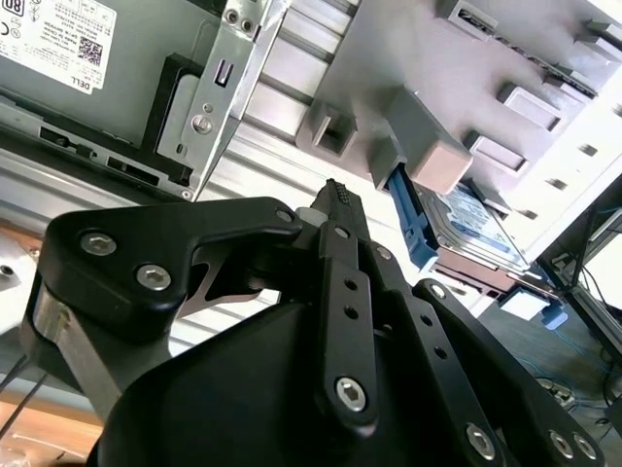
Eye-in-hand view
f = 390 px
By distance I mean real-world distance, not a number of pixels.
I'm wondering how far the spot at pixel <576, 302> is from the spot at pixel <293, 250>.
121.6 cm.

From the camera's viewpoint, is the spot at pixel <293, 250> closer in than the spot at pixel <530, 326>? Reply YES or NO.
YES.

How far from the camera would you say the spot at pixel <328, 167> is?
37.7 cm.

How far does the spot at pixel <576, 302> lie from the point of view of this shot?
105.6 cm.

